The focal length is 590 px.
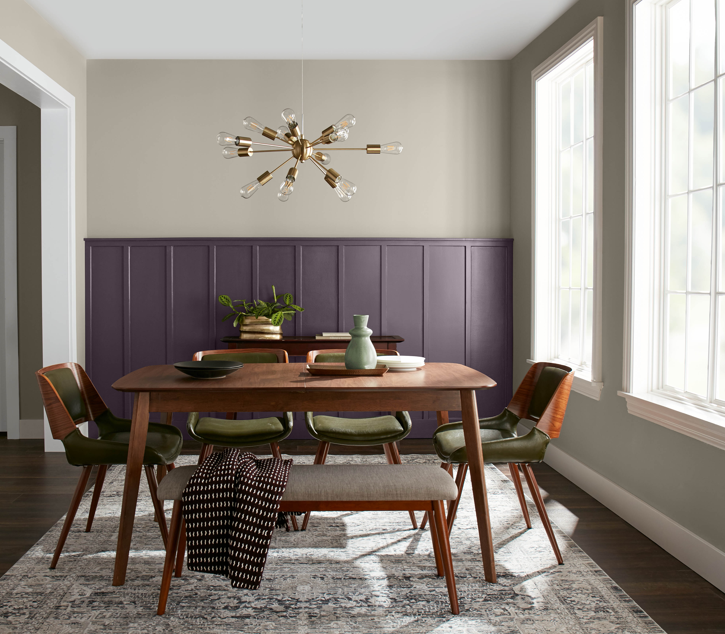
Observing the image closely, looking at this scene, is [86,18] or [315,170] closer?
[86,18]

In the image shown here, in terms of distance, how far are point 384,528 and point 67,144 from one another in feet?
12.2

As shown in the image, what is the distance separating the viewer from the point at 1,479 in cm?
377

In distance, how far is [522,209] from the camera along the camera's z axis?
4822 mm

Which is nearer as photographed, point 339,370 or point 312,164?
point 339,370

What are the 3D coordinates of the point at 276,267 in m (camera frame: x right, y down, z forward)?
(-0.72, -0.41, 4.96)

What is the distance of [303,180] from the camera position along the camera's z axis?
4986 mm

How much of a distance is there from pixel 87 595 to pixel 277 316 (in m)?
2.64

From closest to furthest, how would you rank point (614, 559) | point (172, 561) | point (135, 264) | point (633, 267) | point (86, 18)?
point (172, 561)
point (614, 559)
point (633, 267)
point (86, 18)
point (135, 264)

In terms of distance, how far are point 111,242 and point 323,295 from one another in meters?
1.80

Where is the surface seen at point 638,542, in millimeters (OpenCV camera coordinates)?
(1347, 1102, 2902)

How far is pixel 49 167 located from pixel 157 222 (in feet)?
2.90

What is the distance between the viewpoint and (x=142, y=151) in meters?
4.94

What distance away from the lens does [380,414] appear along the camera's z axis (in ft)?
16.7

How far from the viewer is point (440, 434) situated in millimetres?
2910

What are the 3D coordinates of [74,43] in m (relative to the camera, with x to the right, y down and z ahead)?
(-2.23, -2.11, 4.59)

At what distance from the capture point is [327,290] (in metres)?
4.99

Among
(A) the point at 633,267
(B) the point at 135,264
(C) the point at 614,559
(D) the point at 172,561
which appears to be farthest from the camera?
(B) the point at 135,264

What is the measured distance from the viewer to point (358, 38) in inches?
178

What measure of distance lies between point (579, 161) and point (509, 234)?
1.07 m

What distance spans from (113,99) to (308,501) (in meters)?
4.12

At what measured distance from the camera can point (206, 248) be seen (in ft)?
16.2

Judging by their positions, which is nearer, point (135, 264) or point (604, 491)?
point (604, 491)
